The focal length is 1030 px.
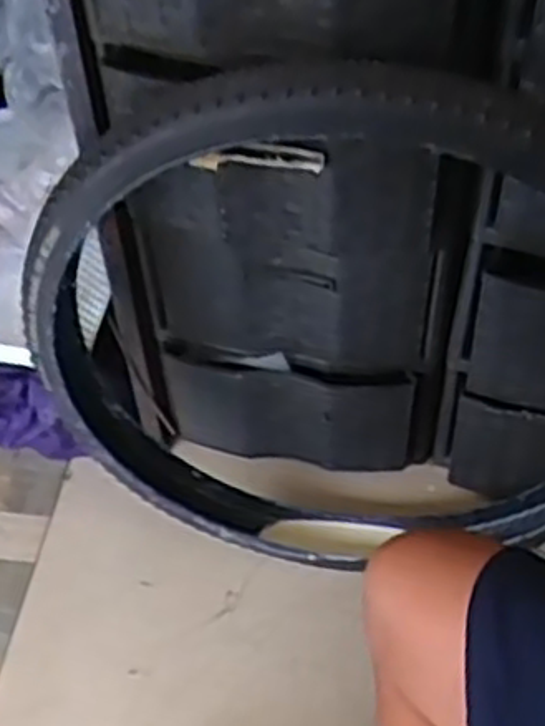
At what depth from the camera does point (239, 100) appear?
0.811 m

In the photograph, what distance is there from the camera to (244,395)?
1235mm

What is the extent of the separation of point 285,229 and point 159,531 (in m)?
0.474

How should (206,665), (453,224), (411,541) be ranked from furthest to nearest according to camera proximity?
1. (206,665)
2. (453,224)
3. (411,541)

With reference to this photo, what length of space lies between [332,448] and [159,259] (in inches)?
13.42

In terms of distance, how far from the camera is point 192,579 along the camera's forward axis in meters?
1.238

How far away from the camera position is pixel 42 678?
1170 millimetres

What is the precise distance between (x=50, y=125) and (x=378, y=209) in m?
0.429

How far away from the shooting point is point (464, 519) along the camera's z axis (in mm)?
1244

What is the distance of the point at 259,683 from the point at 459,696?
48.3cm

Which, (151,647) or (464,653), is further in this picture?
(151,647)

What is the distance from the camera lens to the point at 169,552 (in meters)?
1.262

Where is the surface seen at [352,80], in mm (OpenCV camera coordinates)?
(60, -212, 781)

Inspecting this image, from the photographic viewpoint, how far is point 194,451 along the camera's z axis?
133.3 centimetres

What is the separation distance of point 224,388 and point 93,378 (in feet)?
0.533

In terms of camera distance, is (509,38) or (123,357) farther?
(123,357)

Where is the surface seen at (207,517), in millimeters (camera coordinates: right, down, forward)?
(-75, 182, 1205)

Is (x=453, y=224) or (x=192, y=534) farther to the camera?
(x=192, y=534)

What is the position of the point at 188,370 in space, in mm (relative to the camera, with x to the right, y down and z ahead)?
(-99, 9, 1222)

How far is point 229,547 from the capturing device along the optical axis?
4.072ft

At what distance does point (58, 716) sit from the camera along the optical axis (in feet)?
3.738

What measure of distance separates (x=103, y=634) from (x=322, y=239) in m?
0.543

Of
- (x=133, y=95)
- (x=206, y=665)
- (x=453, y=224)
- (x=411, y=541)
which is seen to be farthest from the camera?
(x=206, y=665)
